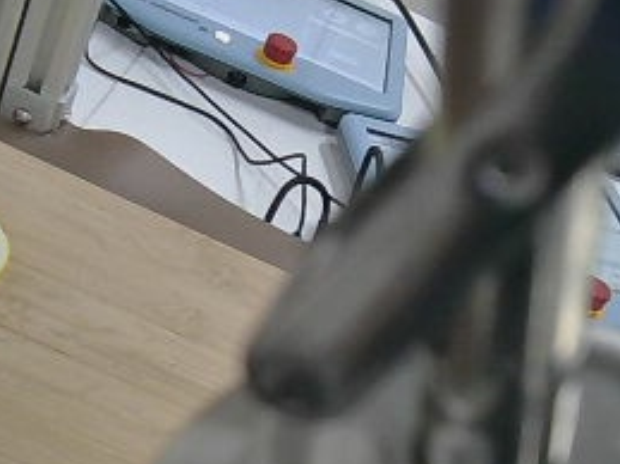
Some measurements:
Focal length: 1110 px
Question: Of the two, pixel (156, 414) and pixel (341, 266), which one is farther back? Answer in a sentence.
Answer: Comparing how far pixel (156, 414) and pixel (341, 266) are from the camera, the farther is pixel (156, 414).

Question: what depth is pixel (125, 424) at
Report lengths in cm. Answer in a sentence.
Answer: Looking through the camera, pixel (125, 424) is about 47.2 cm away.

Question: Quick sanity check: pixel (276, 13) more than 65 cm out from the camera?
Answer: yes

